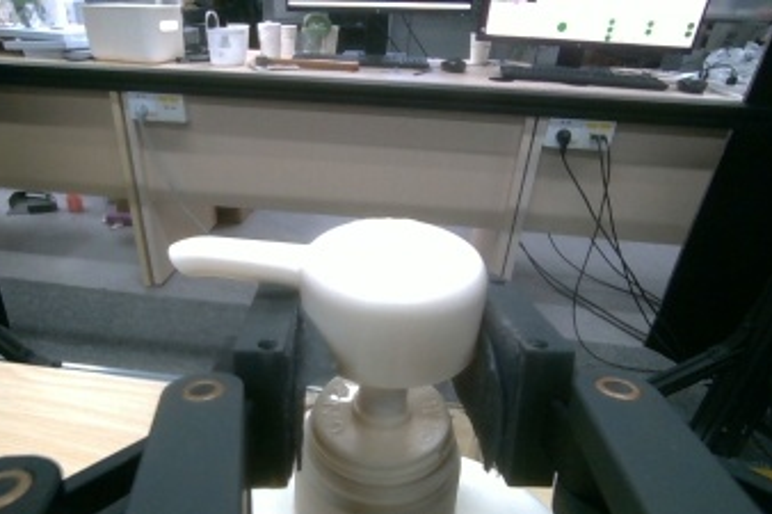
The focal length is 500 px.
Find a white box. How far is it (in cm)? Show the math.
Position in the image: (133, 30)
Edge pixels: (87, 32), (180, 34)
Span in the image = sqrt((180 - 87)^2 + (34 - 32)^2) = 93 px
True span ≈ 25.7 cm
Depth = focal length * true span / span in the image = 500 * 25.7 / 93 = 138.2 cm
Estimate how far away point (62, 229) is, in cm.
211.5
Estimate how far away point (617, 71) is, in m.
1.533
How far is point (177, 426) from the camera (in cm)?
6.2
